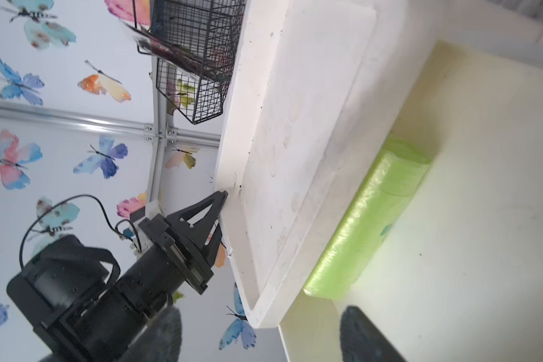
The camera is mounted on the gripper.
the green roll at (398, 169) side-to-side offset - 9 cm to the right.
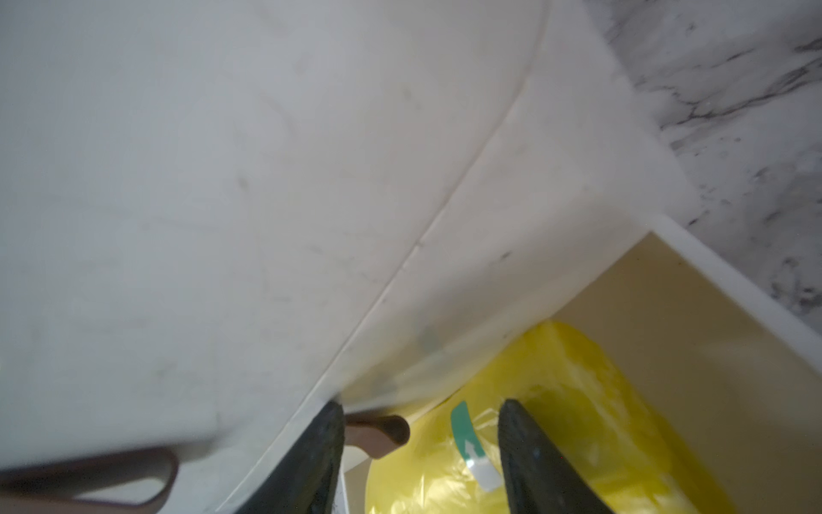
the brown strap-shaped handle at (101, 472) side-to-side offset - 7 cm to the left.
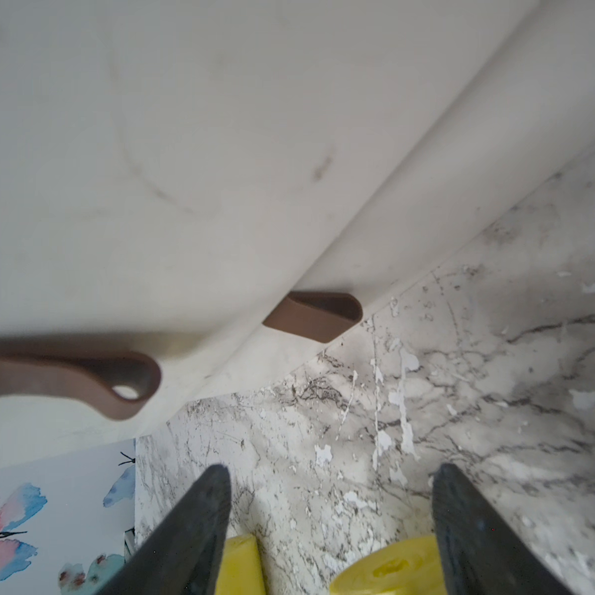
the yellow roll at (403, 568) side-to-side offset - 3 cm to the right.
